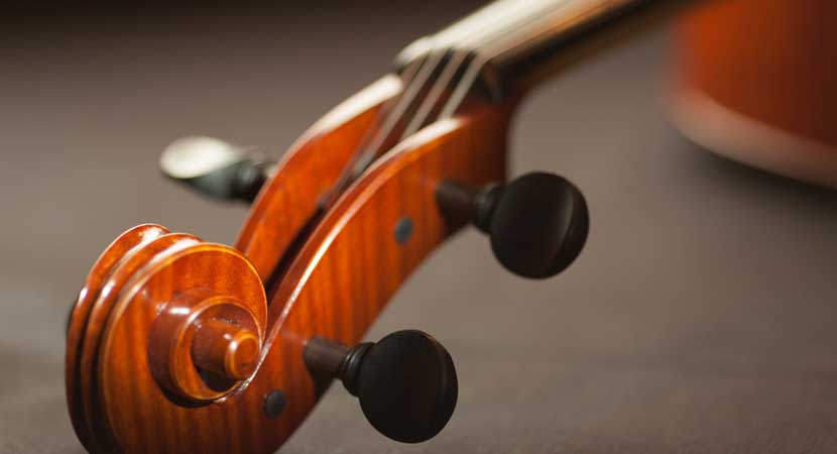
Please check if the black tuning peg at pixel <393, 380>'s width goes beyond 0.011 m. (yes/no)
yes

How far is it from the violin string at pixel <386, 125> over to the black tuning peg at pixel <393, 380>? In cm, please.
9.8 cm

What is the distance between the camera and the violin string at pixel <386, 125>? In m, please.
0.446 m

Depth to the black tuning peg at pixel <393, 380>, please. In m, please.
0.366 m

